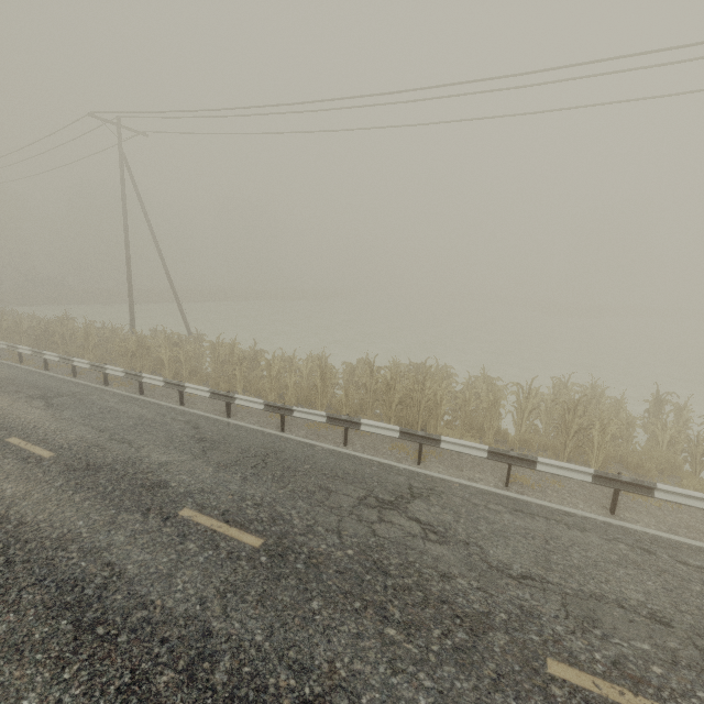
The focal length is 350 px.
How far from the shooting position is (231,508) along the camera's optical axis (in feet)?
21.3

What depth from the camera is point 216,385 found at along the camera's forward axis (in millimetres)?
13695

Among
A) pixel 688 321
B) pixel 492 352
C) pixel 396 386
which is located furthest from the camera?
pixel 688 321

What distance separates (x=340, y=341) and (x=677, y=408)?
2016 centimetres

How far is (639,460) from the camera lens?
890 centimetres

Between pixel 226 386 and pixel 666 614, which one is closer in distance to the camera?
pixel 666 614

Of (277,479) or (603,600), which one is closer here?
(603,600)

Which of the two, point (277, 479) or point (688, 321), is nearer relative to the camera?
point (277, 479)

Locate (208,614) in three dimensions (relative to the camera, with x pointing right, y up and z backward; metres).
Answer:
(-1.84, -3.36, -4.51)

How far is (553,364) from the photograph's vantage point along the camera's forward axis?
23.1m

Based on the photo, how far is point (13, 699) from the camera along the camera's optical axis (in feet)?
11.8

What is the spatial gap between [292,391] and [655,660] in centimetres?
1018

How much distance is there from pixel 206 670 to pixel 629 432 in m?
11.5

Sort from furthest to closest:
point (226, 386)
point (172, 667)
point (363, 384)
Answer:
point (226, 386), point (363, 384), point (172, 667)

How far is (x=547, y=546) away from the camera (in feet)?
19.6

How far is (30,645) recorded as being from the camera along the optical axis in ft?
13.5

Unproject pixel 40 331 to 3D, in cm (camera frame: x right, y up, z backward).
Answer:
(-1541, 101, -1739)

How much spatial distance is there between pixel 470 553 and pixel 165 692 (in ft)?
14.3

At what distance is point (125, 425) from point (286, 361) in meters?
6.48
